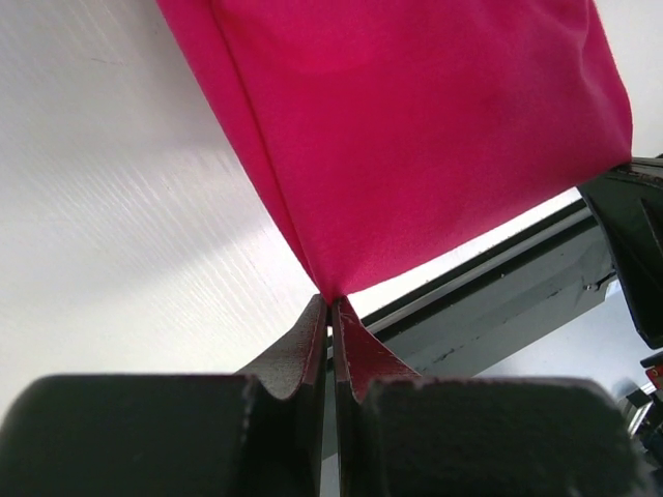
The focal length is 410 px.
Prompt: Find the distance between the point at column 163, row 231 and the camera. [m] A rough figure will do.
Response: 0.19 m, roughly.

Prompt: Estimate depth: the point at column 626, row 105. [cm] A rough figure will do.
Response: About 16 cm.

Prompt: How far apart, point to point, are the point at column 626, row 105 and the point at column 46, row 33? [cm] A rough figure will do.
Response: I'd say 22 cm.

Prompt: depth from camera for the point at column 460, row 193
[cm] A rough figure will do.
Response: About 15 cm.

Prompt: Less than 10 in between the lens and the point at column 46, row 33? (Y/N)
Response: Y.

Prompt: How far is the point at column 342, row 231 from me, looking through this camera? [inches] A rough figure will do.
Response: It's about 6 in away.

